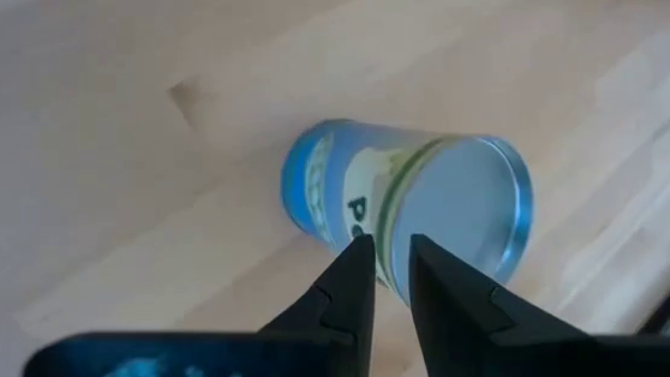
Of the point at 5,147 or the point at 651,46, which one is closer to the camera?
the point at 5,147

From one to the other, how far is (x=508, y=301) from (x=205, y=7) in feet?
0.542

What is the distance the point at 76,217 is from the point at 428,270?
0.490 feet

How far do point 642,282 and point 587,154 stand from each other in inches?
9.41

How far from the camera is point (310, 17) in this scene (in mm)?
192

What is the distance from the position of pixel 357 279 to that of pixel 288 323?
20 mm

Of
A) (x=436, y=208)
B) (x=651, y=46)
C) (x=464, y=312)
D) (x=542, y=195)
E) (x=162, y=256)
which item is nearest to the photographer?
(x=464, y=312)

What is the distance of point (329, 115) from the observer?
209 millimetres

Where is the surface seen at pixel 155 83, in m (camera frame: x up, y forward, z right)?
(0.044, 0.166, -0.075)

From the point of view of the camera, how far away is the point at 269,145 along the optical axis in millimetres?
196

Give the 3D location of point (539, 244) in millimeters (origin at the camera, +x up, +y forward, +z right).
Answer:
(-48, 332, 178)

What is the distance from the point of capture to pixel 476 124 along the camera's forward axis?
0.264 meters

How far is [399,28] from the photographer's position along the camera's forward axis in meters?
0.219

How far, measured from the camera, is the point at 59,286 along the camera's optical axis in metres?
0.164

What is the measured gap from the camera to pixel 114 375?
35 mm

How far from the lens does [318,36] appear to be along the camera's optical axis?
7.75 inches

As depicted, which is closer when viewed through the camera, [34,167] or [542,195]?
[34,167]

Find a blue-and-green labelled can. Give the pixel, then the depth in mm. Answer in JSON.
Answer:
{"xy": [407, 199], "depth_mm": 127}
